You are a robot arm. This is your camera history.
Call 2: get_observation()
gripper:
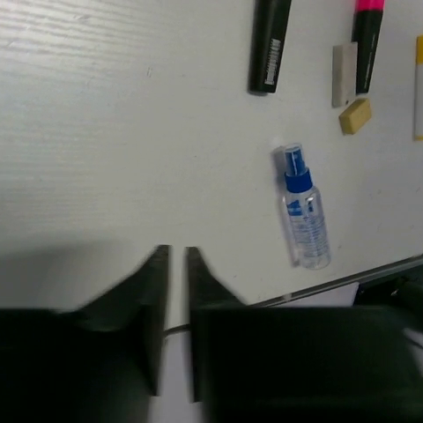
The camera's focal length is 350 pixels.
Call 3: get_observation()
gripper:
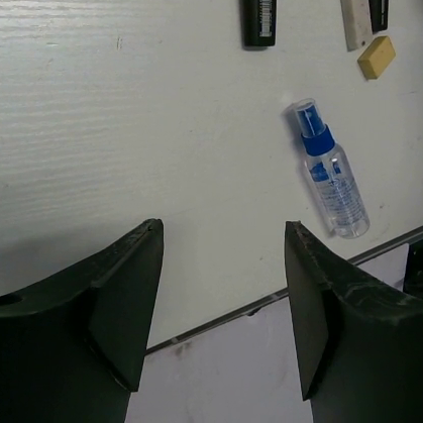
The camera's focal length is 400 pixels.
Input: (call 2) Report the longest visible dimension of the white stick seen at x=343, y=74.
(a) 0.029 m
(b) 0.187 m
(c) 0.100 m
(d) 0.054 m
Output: d
